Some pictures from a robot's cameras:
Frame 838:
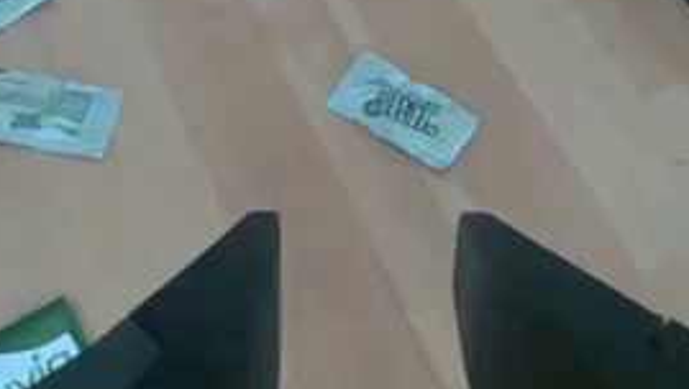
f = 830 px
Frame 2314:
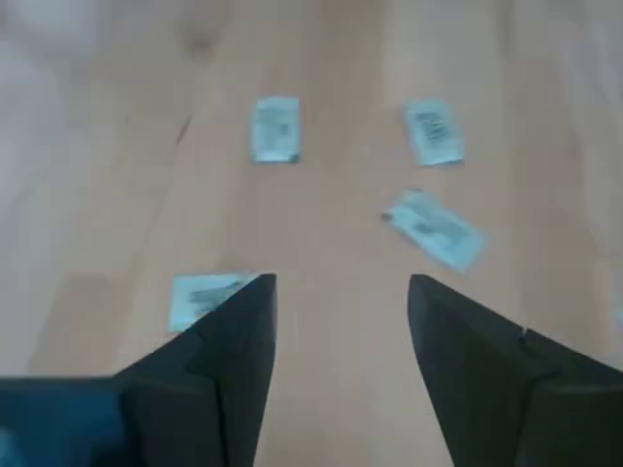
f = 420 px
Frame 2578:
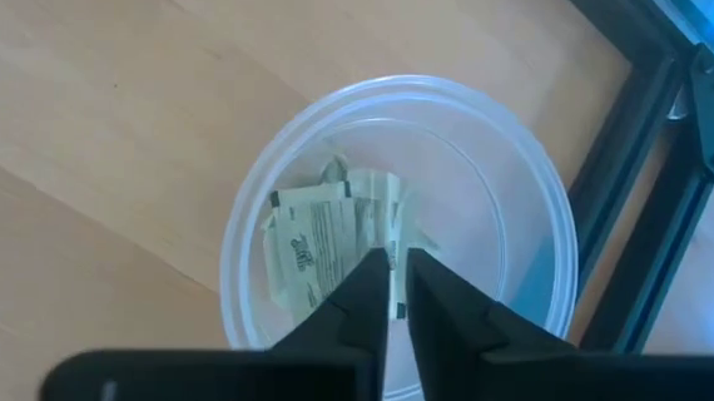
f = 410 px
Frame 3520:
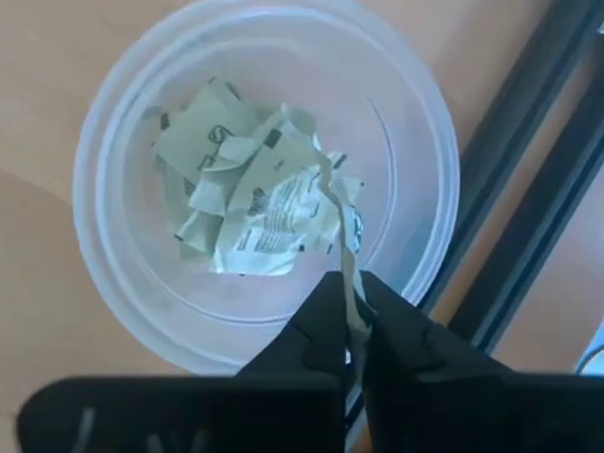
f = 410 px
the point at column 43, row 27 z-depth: 0.155 m
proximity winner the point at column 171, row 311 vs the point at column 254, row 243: the point at column 171, row 311
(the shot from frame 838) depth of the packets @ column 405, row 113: 0.357 m
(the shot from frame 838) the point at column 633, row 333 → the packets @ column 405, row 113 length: 0.286 m
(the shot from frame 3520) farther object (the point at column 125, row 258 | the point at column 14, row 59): the point at column 14, row 59
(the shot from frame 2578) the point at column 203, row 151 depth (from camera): 0.176 m
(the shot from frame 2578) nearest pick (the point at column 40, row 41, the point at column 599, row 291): the point at column 40, row 41
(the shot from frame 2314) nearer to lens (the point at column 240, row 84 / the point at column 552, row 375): the point at column 552, row 375
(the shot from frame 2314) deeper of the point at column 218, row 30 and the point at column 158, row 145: the point at column 218, row 30
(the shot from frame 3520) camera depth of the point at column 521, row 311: 0.264 m
